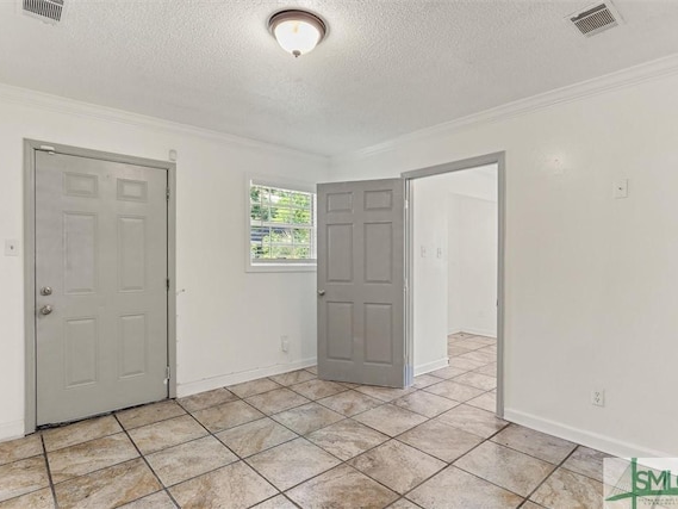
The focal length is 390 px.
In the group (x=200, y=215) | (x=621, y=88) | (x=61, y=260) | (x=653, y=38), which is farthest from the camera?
(x=200, y=215)

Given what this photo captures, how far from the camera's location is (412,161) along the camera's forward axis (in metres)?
3.79

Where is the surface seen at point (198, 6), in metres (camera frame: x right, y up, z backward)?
(-0.67, 1.18, -1.86)

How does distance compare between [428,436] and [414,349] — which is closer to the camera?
[428,436]

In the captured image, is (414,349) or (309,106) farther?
(414,349)

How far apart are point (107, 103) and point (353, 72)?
1.97m

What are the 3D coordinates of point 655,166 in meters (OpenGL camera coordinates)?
(1.94, 0.54, -2.35)

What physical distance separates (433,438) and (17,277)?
3.18 m

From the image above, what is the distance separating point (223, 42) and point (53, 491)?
264 cm

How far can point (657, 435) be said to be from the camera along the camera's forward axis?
2332mm

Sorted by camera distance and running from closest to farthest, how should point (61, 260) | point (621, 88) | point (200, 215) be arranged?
point (621, 88)
point (61, 260)
point (200, 215)

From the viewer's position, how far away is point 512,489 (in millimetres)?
2123

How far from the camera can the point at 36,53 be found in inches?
90.5

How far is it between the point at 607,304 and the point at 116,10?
3.30m

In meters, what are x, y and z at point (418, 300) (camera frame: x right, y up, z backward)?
(0.86, -0.50, -4.14)

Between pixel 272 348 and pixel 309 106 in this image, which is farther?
pixel 272 348

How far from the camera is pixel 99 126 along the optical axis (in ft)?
10.4

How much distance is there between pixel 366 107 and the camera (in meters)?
3.10

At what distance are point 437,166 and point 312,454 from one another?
259 centimetres

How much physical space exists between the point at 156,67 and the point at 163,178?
1203 millimetres

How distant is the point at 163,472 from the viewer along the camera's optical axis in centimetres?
232

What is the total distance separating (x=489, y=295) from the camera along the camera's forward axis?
6.46 m

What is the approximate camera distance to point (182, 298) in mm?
3585
